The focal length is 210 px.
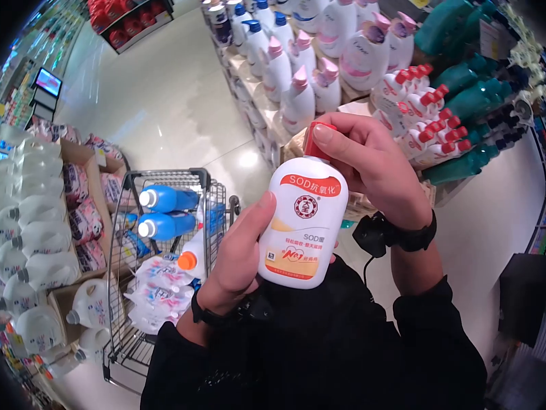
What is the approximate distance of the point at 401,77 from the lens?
322 millimetres

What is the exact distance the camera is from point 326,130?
0.152 m

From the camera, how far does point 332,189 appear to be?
0.163m

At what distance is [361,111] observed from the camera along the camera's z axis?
0.458m

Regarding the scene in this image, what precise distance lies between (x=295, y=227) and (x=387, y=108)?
12.70 inches

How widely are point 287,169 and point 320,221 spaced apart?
0.167 ft

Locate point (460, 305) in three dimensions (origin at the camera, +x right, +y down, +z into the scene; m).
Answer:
(1.066, 0.562, 0.724)

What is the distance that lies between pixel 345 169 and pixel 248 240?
10.4cm

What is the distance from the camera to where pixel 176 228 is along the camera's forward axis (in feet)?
2.373

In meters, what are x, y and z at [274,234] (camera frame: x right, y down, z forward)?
(0.001, 0.025, 0.180)

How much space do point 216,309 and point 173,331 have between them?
0.456 ft

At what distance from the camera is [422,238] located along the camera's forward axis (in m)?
0.186

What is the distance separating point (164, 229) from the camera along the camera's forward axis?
678mm

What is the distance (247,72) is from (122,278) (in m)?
0.912

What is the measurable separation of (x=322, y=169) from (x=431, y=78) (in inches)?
20.27

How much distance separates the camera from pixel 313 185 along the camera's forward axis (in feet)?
0.539

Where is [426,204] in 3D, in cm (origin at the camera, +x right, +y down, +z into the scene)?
(15.2, -0.2, 16.8)

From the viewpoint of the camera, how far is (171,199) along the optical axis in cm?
68.9
